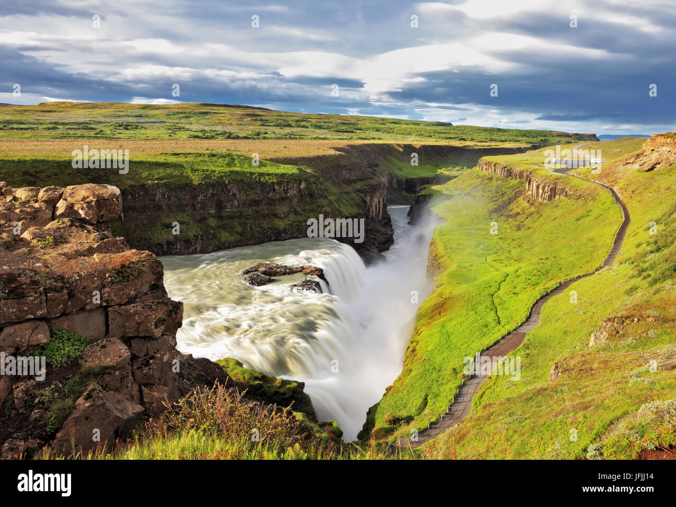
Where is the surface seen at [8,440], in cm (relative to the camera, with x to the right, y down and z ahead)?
(-972, 553, 1200)

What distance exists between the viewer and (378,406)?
3399 centimetres

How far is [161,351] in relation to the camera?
1720 centimetres

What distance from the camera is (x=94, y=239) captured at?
1825cm

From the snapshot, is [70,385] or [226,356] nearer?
[70,385]

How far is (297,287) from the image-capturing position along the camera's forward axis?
5362 cm

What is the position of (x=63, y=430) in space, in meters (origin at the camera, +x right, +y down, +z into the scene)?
(-8.58, 5.53, 12.73)

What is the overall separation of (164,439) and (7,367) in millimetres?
6031

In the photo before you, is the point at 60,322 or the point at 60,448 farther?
the point at 60,322

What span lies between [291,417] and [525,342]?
26.2 metres

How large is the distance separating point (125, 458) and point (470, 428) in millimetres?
18700

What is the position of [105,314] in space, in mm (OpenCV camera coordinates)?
(-9040, 2365, 15844)

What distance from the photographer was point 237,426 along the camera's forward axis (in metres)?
10.9

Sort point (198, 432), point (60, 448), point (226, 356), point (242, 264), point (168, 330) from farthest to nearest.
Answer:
1. point (242, 264)
2. point (226, 356)
3. point (168, 330)
4. point (60, 448)
5. point (198, 432)

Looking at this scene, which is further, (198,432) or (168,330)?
(168,330)

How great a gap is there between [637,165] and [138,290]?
91.7 meters

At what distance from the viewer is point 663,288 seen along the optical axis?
108ft

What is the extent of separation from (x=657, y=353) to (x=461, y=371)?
1542 cm

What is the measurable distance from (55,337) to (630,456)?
19008 mm

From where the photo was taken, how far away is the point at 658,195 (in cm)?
6399

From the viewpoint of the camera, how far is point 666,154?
7304 cm

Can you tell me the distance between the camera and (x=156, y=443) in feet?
32.9
